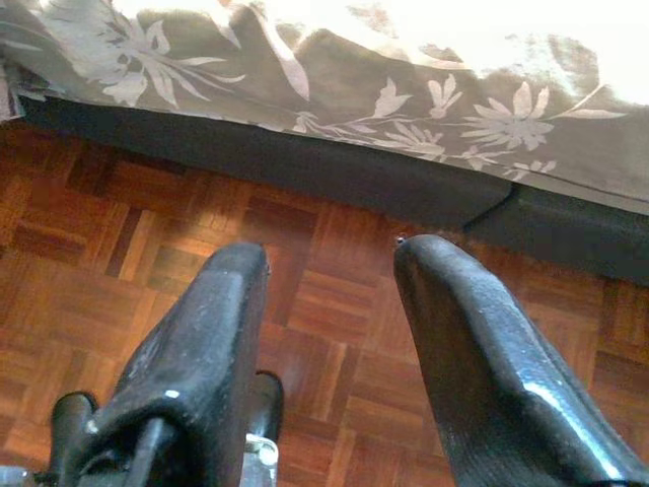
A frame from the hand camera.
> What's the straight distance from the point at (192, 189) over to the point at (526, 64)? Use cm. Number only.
57
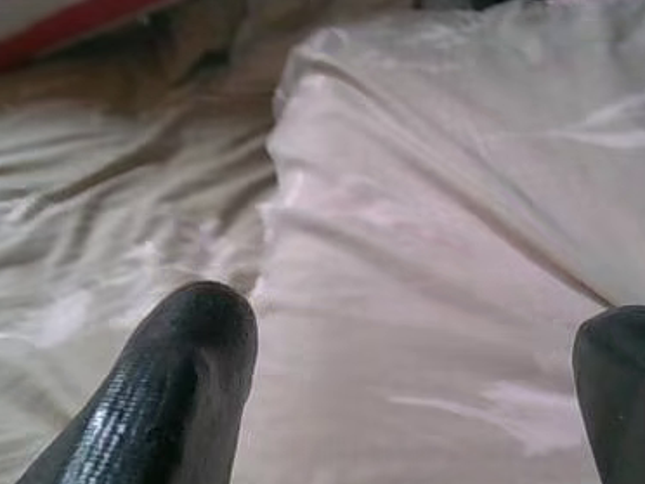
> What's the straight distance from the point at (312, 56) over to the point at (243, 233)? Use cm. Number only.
17
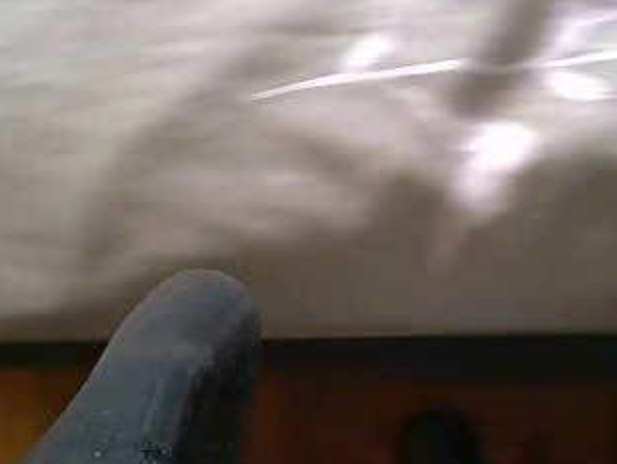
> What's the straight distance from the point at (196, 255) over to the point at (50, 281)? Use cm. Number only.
5
